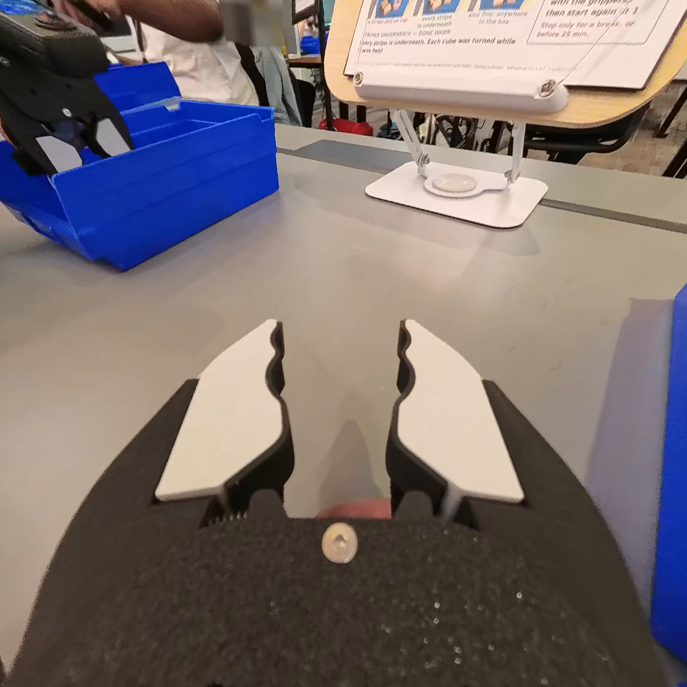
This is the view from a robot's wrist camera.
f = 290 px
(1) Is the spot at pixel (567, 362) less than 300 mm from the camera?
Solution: yes
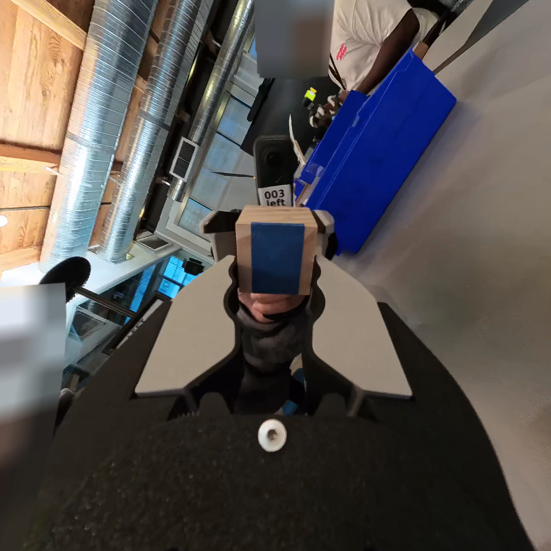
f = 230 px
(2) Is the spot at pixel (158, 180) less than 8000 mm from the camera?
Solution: yes
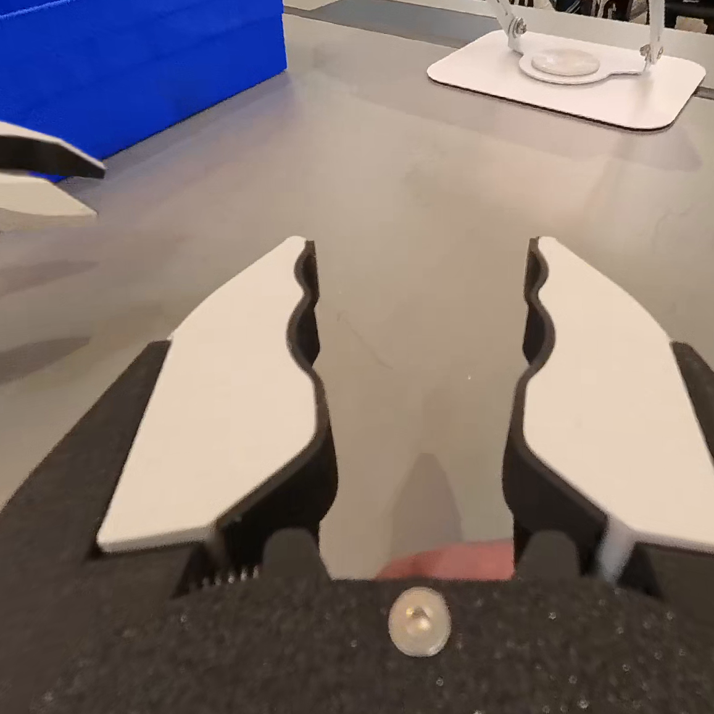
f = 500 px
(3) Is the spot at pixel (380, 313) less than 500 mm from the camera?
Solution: yes
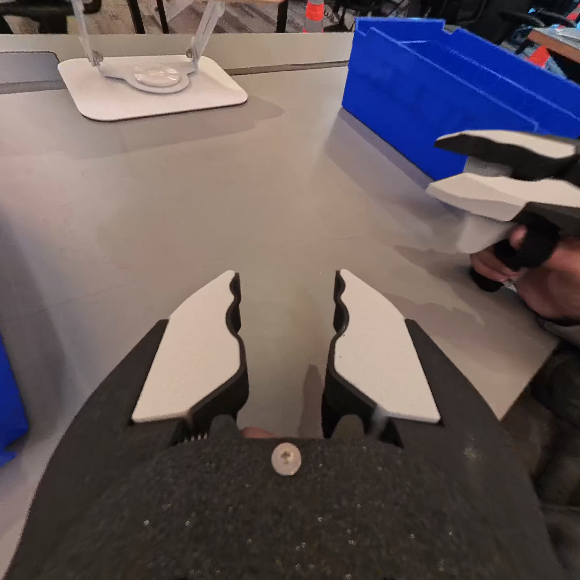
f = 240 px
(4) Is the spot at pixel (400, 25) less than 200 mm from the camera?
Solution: no
